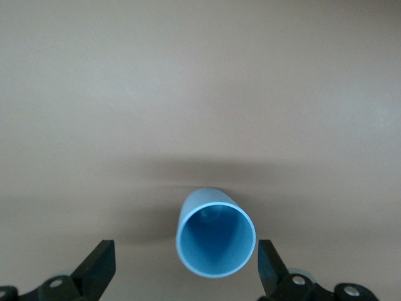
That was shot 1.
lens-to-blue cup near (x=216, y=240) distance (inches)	11.9
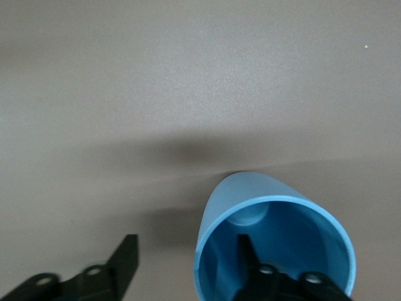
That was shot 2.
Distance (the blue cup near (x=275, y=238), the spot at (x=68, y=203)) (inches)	7.4
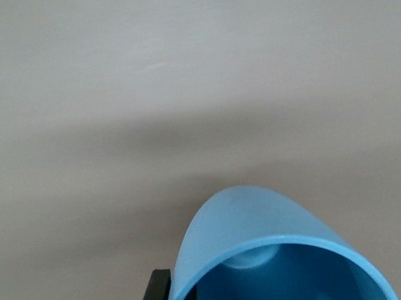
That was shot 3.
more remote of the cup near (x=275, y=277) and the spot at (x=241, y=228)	cup near (x=275, y=277)
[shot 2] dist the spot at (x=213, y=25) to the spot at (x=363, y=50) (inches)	4.9
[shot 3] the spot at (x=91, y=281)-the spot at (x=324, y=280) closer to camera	spot at (x=324, y=280)
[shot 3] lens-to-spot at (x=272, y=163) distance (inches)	12.8
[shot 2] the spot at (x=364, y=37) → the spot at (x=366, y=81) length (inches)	1.4
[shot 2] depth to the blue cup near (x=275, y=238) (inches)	7.8
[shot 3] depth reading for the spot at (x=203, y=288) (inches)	8.1
